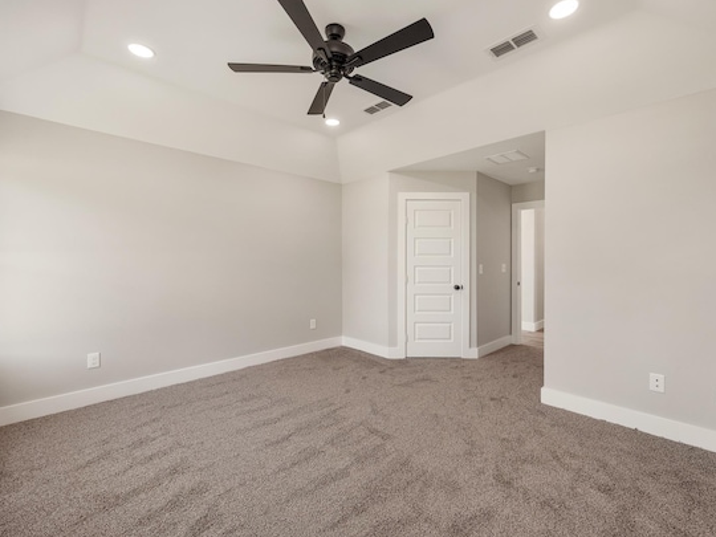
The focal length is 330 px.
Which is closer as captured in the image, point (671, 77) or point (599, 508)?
point (599, 508)

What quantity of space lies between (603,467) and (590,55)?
2.70 meters

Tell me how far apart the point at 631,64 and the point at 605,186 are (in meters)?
0.84

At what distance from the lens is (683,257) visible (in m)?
2.34

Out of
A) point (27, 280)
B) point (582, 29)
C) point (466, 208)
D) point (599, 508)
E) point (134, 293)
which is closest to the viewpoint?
point (599, 508)

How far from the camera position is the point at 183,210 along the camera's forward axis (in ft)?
11.5

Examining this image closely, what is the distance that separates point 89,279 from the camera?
2967 millimetres

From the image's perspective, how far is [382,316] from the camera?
177 inches

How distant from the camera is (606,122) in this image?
2622mm

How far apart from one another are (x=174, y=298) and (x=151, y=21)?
7.81 feet

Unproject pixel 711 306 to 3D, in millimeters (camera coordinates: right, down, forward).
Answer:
(2391, 259, 2243)

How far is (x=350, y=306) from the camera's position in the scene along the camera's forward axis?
4919 millimetres

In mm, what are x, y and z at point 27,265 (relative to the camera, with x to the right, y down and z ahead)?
(-2648, -23, 2698)

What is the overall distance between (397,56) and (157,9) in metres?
1.58

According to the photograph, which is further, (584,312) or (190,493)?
(584,312)

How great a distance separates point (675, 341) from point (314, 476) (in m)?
2.66

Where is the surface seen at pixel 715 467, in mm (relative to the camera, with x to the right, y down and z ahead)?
(2196, 1221, 2049)

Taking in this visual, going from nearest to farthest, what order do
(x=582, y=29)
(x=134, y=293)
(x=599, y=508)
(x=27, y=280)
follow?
(x=599, y=508), (x=582, y=29), (x=27, y=280), (x=134, y=293)

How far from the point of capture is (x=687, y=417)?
2.33 meters

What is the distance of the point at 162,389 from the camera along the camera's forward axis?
10.9 feet

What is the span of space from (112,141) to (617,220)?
4.38 metres

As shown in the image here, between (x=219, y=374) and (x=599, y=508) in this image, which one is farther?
(x=219, y=374)

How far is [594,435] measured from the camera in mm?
2430
